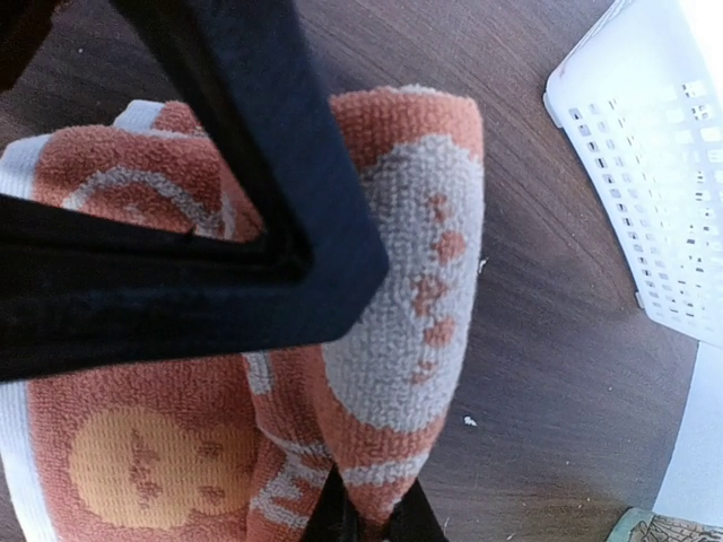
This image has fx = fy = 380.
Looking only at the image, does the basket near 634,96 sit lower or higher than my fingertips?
higher
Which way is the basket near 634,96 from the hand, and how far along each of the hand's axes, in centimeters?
11.6 centimetres to the right, then 10.5 centimetres up, then 8.6 centimetres forward
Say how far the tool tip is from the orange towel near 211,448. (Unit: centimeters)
4.7 centimetres
